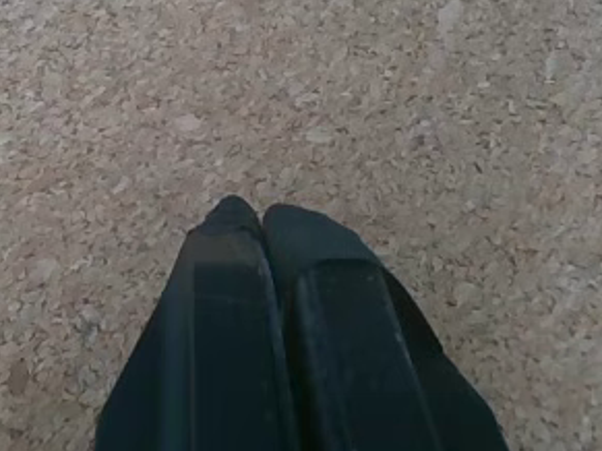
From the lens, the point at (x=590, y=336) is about 0.104 m away.
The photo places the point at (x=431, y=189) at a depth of 0.114 m.
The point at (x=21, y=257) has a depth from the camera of 0.105 m.
